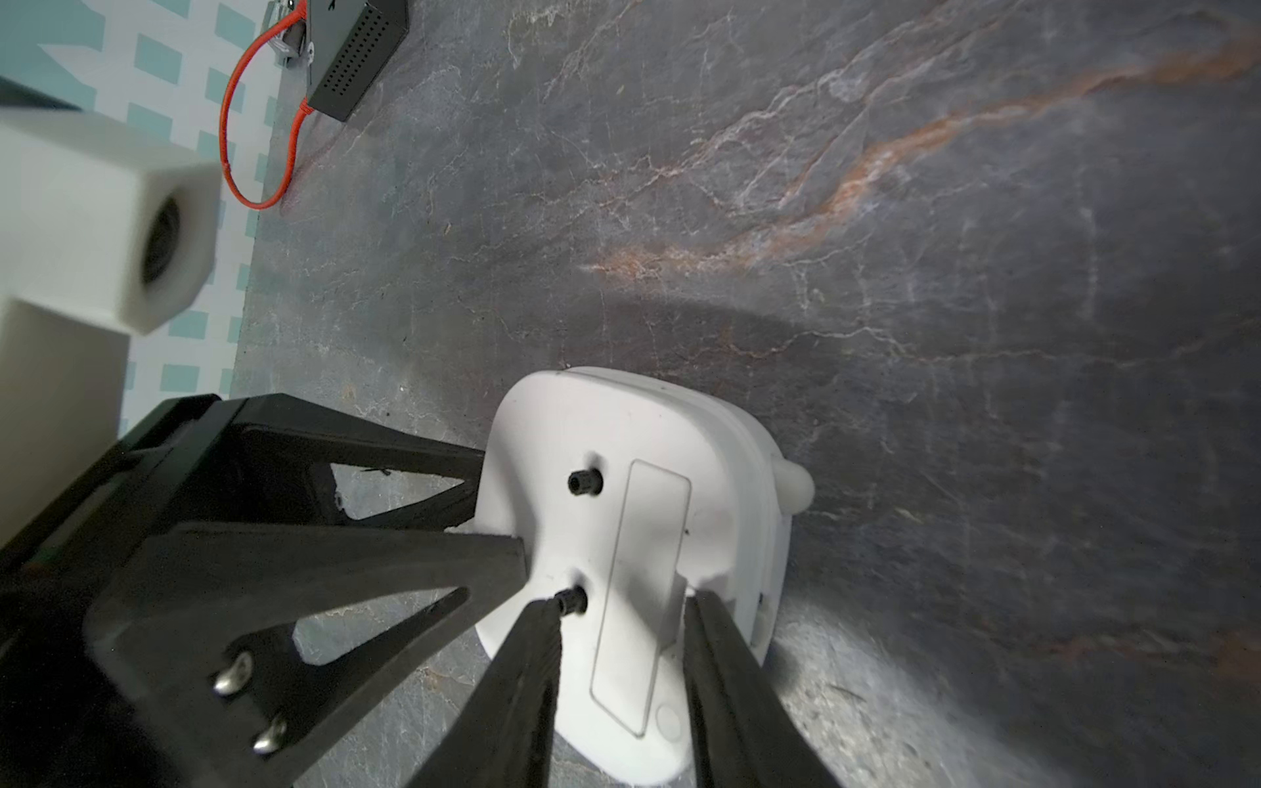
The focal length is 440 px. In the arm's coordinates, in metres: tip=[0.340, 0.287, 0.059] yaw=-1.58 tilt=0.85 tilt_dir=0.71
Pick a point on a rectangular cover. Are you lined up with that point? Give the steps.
Rectangular cover: at (649, 547)
Spot straight below the gripper: (652, 617)
Error right in the image ≈ 0.000 m
Error up in the image ≈ 0.015 m
Image right, in the arm's axes = (cos(yaw), sin(yaw)) = (cos(-1.58), sin(-1.58)) = (-0.009, -1.000)
Image up, in the arm's axes = (-sin(yaw), cos(yaw)) = (1.000, -0.009)
Move = error right · image right + error up · image up = 0.000 · (-0.009, -1.000) + 0.015 · (1.000, -0.009) = (0.015, 0.000) m
Target = tip + move = (0.340, 0.287) + (0.015, 0.000) = (0.355, 0.287) m
Distance to move = √(0.015² + 0.000²) = 0.015 m
Lined up (within 0.02 m)? 0.015 < 0.02, so yes
